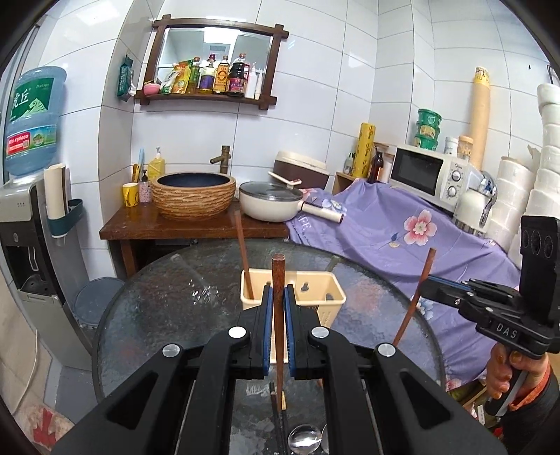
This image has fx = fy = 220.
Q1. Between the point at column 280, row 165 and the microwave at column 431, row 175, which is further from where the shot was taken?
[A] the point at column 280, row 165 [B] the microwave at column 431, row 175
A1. [A]

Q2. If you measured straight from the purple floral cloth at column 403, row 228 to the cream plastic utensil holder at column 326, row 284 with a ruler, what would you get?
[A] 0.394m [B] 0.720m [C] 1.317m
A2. [B]

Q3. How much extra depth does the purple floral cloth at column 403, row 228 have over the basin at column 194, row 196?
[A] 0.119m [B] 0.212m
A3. [A]

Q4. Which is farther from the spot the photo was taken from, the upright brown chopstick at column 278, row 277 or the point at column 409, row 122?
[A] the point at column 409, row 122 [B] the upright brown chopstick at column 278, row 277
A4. [A]

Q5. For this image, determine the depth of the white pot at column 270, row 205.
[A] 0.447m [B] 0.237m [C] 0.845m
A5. [C]

